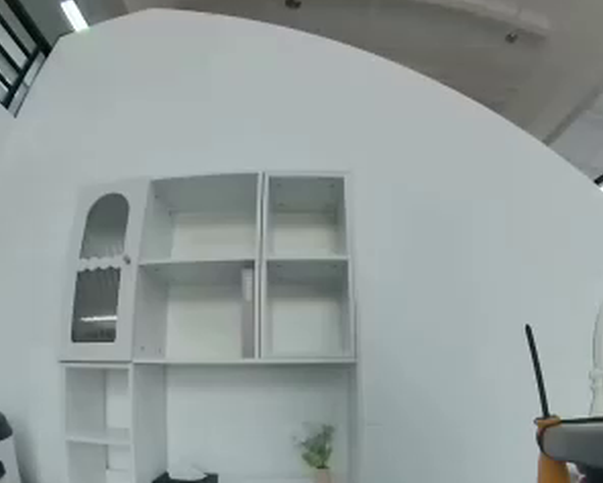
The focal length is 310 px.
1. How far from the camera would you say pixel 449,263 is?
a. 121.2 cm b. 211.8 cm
a.
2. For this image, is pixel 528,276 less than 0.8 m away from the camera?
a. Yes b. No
b.
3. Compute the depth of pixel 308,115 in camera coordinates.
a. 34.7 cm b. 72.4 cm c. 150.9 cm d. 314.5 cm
c.
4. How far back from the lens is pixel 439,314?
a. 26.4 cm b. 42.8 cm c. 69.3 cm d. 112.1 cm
d.
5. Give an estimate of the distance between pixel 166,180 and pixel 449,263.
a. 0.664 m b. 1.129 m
b.
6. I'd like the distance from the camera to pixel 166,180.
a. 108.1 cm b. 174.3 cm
a.
